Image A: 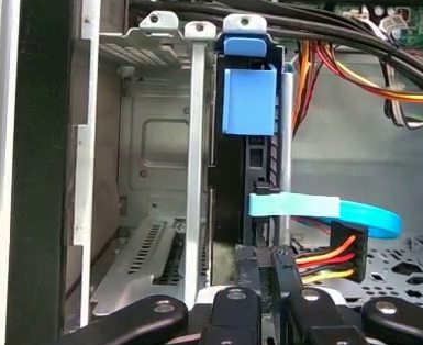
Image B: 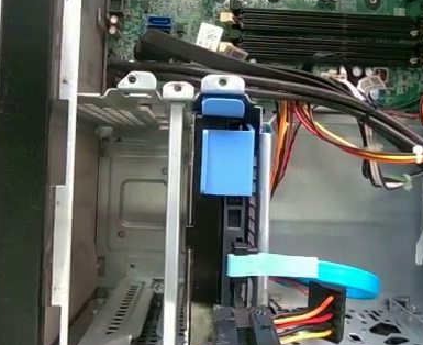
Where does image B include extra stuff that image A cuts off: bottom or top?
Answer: Top.
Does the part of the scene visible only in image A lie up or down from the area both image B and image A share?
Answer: Down.
